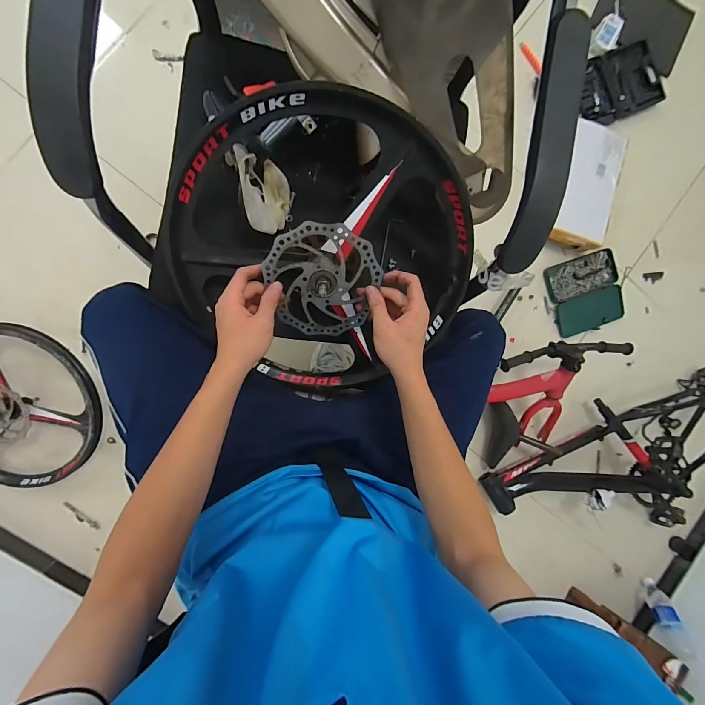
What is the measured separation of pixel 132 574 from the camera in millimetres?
299

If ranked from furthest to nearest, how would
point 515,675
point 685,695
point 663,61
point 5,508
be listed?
point 663,61 > point 685,695 > point 5,508 > point 515,675

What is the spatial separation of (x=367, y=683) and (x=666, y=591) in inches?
61.25

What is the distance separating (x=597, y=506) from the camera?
1008mm

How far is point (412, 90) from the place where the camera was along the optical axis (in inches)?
15.59

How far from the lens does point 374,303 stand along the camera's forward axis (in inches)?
16.71

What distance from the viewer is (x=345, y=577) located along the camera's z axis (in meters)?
0.290

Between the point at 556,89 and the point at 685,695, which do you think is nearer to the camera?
the point at 556,89

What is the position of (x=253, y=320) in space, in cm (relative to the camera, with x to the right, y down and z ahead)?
(-11.7, -3.8, 39.5)

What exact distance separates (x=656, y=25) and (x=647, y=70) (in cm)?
19.7

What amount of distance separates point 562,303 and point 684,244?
0.493 metres

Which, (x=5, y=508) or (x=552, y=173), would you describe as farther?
(x=5, y=508)

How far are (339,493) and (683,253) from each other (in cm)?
146.7

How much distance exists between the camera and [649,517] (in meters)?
1.166

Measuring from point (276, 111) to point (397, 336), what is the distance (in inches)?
11.40

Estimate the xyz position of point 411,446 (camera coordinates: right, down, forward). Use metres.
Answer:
(0.076, 0.121, 0.424)

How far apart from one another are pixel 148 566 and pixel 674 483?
4.470 feet

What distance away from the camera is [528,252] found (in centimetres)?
40.7

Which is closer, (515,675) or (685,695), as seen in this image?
(515,675)

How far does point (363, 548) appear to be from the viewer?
1.045 feet

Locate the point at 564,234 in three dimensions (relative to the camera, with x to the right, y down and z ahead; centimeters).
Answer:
(66.1, -36.8, 103.5)

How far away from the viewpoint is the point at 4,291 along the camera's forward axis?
827 millimetres

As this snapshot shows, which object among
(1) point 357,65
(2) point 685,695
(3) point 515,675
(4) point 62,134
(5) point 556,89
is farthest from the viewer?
(2) point 685,695
